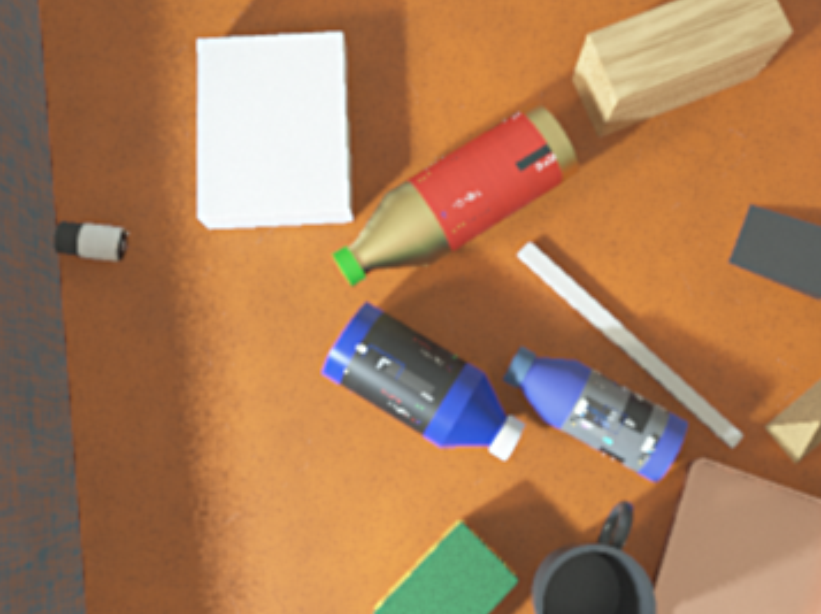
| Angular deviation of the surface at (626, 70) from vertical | 90° |
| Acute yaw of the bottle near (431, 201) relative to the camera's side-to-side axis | 32° |
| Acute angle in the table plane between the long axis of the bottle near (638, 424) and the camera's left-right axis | 30° |
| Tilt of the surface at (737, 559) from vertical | 90° |
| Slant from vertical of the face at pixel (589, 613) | 89° |
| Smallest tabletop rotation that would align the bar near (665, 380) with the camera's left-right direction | 43° |
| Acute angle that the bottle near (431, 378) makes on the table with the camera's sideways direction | 32° |
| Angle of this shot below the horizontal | 82° |
